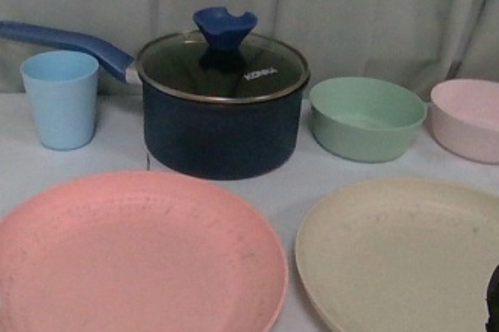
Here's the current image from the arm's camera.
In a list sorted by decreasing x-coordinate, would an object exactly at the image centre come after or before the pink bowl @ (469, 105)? after
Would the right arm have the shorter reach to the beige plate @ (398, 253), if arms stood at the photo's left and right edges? yes
